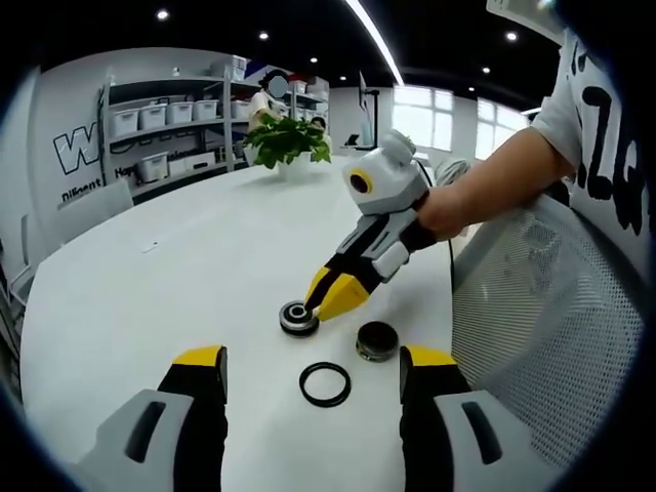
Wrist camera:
Tell me how wide the small round metal wheel @ <299, 323> is. Report lengths in inches. Tell me briefly.
Answer: That'd be about 1.7 in.
Which is the far one, the potted plant or the small round metal wheel @ <299, 323>? Tell me briefly.
Answer: The potted plant, it's more distant.
